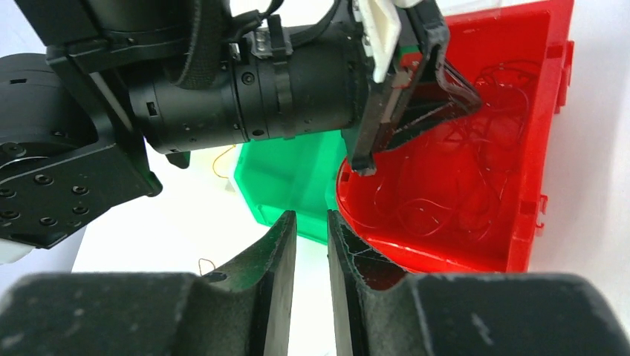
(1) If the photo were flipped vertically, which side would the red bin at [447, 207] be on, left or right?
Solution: right
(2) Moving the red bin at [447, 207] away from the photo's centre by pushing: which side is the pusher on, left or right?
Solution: left
